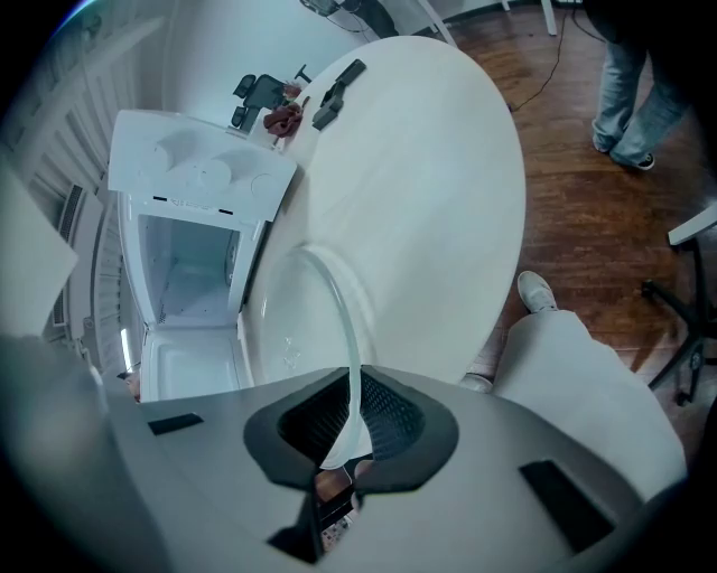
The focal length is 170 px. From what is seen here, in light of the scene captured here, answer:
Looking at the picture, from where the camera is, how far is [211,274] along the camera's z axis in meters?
0.458

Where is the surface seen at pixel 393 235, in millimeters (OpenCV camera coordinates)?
(25, -34, 111)

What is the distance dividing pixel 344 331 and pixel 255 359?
0.974 feet

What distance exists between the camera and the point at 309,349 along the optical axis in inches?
6.49

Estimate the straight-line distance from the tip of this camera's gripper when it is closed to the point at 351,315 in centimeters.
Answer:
4.1

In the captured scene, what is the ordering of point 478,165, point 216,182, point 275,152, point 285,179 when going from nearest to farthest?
point 478,165
point 216,182
point 275,152
point 285,179

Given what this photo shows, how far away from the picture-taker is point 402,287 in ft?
0.342

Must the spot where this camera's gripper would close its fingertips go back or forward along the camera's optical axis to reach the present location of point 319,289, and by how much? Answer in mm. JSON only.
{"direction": "forward", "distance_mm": 53}

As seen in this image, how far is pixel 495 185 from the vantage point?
0.067m

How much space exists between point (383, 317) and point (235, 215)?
0.271 meters

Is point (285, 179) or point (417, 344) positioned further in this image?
point (285, 179)

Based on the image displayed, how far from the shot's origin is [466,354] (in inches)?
2.94

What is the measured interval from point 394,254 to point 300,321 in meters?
0.126

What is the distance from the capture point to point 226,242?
0.460 meters

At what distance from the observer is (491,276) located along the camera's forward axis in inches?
2.74

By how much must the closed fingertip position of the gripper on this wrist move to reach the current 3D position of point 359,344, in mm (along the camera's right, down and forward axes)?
(9, -6, 24)

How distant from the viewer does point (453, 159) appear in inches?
3.22

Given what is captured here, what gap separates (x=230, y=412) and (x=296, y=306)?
145mm

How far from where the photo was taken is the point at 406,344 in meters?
0.099

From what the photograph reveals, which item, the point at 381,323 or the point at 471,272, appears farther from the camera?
the point at 381,323

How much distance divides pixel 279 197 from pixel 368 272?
190 millimetres

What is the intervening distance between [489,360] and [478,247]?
0.812 m

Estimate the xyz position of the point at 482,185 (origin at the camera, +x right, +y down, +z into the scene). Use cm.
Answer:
(6.8, -5.4, 7.1)

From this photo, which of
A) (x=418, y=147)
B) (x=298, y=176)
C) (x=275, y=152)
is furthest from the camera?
(x=298, y=176)

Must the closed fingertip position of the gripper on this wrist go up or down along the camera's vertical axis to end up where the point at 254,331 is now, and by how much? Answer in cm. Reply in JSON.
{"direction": "down", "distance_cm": 4.7}

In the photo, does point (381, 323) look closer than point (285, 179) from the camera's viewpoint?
Yes

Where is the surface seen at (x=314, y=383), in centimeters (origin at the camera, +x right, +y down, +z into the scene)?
(-2.2, 5.3, 8.2)
